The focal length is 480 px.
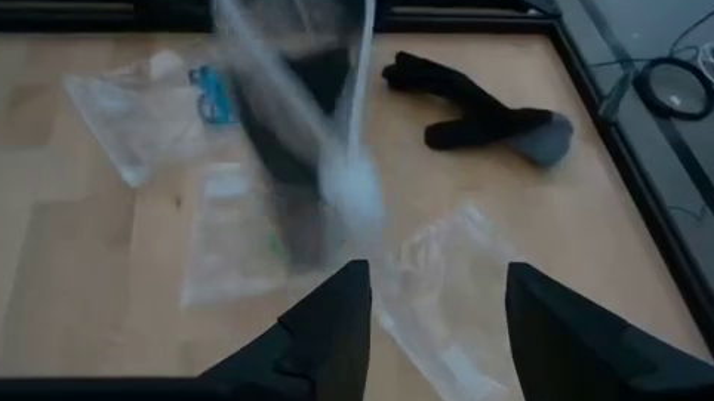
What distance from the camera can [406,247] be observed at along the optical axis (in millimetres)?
458

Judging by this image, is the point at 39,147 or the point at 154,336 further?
the point at 39,147

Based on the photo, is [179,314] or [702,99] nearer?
[179,314]

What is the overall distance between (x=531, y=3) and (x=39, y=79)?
61.1 centimetres

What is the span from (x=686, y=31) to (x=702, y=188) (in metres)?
0.86

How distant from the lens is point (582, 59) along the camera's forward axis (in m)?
0.61

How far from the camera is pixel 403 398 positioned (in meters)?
0.39

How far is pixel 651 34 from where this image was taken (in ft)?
6.30

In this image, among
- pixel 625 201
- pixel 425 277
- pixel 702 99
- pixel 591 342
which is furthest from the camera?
pixel 702 99

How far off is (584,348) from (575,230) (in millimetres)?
468

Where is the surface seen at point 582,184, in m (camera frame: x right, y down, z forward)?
(0.253, -0.018, 0.524)

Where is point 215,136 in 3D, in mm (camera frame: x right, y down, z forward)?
(-144, -65, 502)

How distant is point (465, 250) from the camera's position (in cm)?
46.3

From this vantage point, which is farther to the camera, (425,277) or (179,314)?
(425,277)

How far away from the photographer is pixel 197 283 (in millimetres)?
419

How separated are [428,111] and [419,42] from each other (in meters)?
0.12

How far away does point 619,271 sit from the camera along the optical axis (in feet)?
1.54

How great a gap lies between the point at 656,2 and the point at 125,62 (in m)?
2.32

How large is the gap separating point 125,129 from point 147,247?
5.40 inches

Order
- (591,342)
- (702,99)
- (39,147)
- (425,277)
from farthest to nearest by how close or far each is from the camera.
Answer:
1. (702,99)
2. (39,147)
3. (425,277)
4. (591,342)

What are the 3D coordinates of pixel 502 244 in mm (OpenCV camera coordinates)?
(145, 44, 471)

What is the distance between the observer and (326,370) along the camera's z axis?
6.5 centimetres

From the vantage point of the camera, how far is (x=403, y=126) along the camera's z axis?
0.54m
